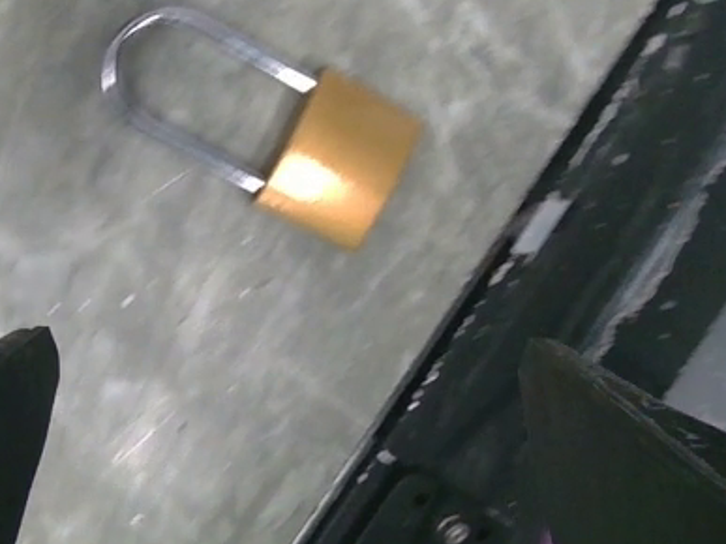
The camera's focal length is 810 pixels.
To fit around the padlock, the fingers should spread 1.9 inches.
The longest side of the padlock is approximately 4.5 inches.
